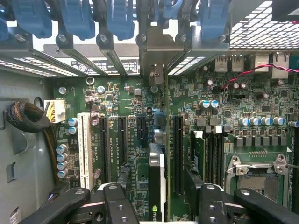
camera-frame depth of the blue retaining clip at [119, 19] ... 0.080 metres
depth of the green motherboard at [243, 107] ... 0.209 metres
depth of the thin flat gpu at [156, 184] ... 0.138 metres
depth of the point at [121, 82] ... 0.202 metres
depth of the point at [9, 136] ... 0.143 metres
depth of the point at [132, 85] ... 0.203 metres
